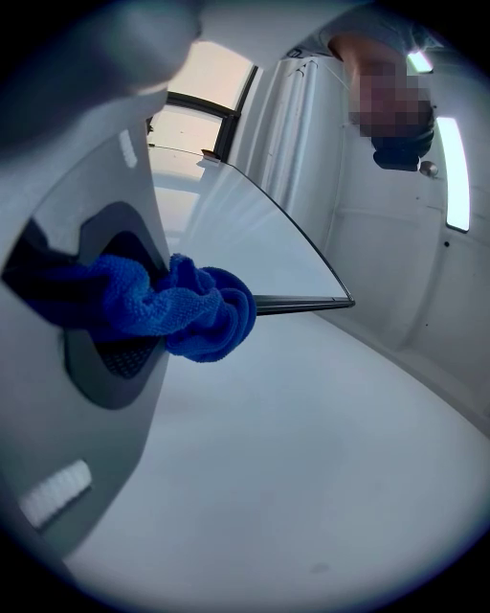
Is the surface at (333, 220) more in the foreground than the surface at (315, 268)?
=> no
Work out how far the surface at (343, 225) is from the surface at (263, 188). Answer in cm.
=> 135.5cm
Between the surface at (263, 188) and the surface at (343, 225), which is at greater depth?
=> the surface at (343, 225)
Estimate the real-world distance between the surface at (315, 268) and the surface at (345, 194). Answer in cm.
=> 230.2cm
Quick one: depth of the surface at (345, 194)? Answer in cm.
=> 151.0cm
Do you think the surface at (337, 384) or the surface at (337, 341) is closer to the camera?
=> the surface at (337, 384)
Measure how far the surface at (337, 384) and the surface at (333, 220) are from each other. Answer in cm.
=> 217.6cm
